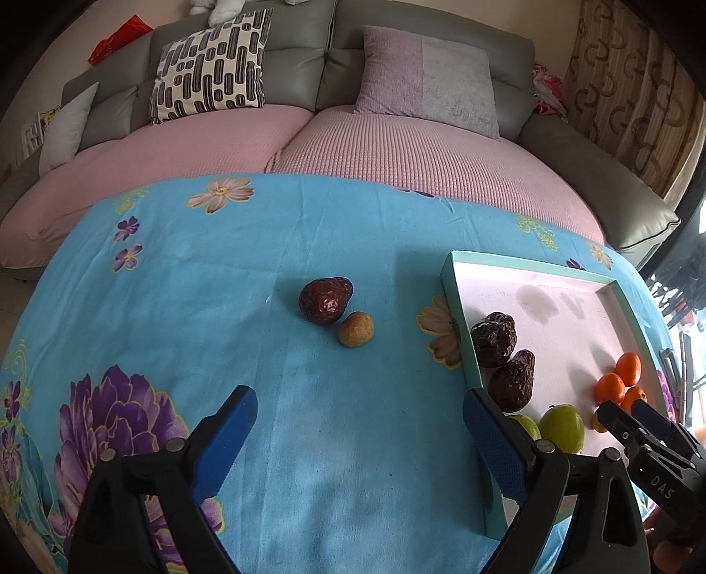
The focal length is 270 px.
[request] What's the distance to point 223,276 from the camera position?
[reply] roughly 21.2 centimetres
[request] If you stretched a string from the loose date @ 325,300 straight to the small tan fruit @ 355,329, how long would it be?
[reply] roughly 2.8 centimetres
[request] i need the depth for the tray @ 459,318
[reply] roughly 19.0 centimetres
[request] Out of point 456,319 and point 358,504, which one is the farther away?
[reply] point 456,319
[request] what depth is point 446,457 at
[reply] roughly 15.0 centimetres
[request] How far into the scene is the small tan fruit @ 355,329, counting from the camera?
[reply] roughly 18.1 centimetres
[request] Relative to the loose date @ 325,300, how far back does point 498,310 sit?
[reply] roughly 3.9 centimetres
